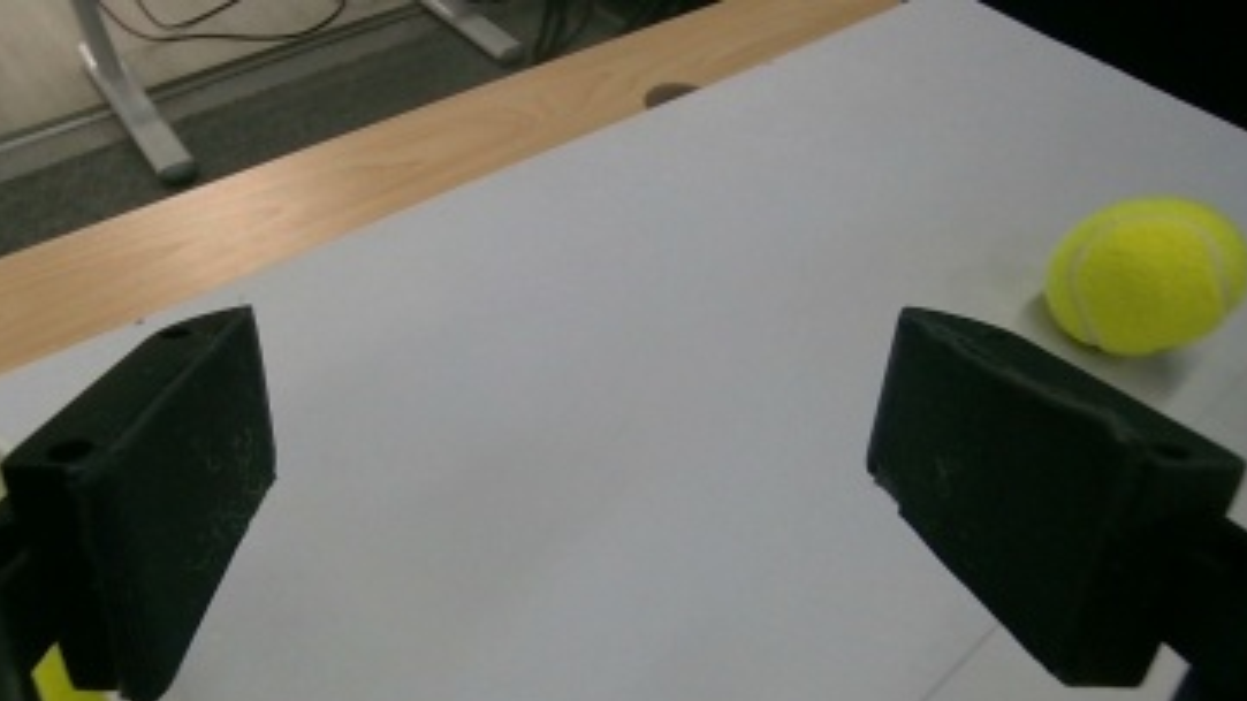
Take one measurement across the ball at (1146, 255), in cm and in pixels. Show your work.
Physical span ≈ 6.4 cm
Edge pixels: (1146, 198), (1146, 353)
Span in the image = 353 − 198 = 155 px
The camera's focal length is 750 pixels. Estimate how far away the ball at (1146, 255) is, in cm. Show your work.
Distance = focal length × physical span ÷ span in the image = 750 × 6.4 ÷ 155 = 31.0 cm
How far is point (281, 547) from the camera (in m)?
0.26
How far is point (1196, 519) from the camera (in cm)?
6.4
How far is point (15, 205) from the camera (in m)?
1.40
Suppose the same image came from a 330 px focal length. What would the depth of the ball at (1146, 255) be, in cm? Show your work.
Distance = focal length × physical span ÷ span in the image = 330 × 6.4 ÷ 155 = 13.6 cm
